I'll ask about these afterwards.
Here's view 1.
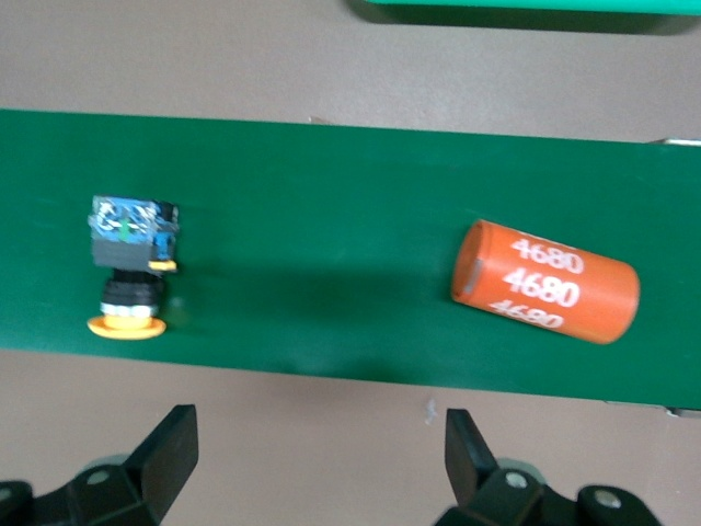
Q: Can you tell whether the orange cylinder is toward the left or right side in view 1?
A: Right.
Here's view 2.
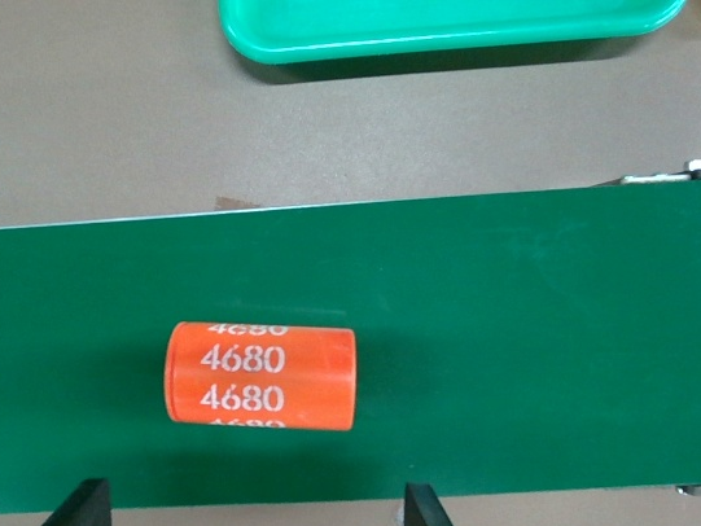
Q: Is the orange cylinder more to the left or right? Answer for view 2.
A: Left.
